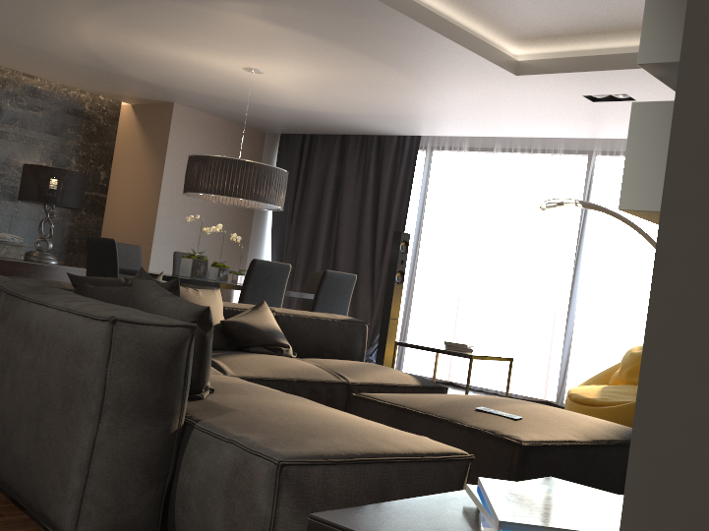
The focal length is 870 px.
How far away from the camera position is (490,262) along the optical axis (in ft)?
28.6

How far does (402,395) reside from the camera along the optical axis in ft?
12.7

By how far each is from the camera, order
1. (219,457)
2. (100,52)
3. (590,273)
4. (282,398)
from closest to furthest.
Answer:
(219,457), (282,398), (100,52), (590,273)

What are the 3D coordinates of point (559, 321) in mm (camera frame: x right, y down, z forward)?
(1972, 536, 8194)

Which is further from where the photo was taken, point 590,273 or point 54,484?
point 590,273

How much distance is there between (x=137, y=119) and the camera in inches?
378

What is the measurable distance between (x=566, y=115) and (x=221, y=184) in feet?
9.25

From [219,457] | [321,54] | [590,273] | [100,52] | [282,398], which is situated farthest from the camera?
[590,273]

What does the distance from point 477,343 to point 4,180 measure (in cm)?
498

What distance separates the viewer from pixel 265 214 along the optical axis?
10.3 meters

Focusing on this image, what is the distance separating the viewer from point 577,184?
8.21m

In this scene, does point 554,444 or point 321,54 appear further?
point 321,54

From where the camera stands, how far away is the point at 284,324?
5.03 metres

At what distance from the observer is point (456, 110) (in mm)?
7433

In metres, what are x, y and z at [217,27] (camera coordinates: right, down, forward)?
(-0.93, -1.64, 6.07)

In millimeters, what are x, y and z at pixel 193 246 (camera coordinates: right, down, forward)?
(-1716, -206, 9540)

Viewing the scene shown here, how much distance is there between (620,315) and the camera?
25.5 ft

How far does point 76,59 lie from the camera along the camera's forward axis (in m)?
7.86

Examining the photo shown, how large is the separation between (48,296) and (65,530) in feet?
2.90

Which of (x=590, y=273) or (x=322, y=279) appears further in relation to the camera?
(x=590, y=273)

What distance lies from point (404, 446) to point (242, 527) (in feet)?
1.77

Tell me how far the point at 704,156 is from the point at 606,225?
7677 mm

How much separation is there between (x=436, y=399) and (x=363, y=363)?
1.14 m
